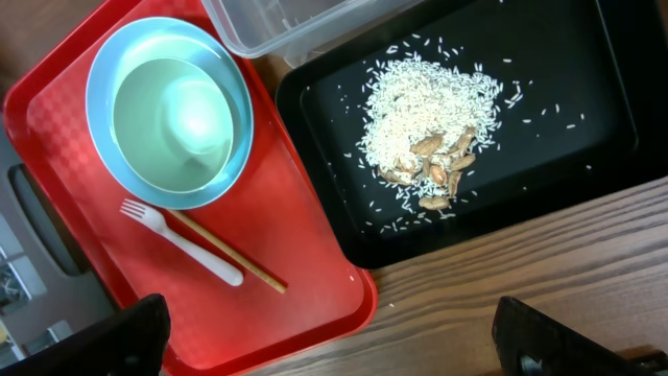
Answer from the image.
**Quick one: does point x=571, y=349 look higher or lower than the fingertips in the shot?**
In the shot, point x=571, y=349 appears lower than the fingertips.

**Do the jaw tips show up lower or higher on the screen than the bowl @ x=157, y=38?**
In the frame, the jaw tips appear lower than the bowl @ x=157, y=38.

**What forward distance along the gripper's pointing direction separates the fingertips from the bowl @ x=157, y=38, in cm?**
27.9 cm from the fingertips.

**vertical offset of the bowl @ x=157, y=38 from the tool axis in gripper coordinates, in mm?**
For the arm to point straight at the bowl @ x=157, y=38, its up/down shift in gripper coordinates is 67 mm up.

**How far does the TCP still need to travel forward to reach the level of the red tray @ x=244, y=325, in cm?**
22.1 cm or so.

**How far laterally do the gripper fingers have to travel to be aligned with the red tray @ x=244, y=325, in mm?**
103 mm to the left or so.

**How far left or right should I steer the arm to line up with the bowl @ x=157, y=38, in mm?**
Around 168 mm to the left.

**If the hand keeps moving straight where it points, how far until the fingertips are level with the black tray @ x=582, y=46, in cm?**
21.7 cm from the fingertips.

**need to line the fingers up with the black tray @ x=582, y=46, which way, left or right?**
I'm going with right.

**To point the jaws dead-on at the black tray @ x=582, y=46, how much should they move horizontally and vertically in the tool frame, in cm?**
Shift 19.8 cm to the right and 6.2 cm up.

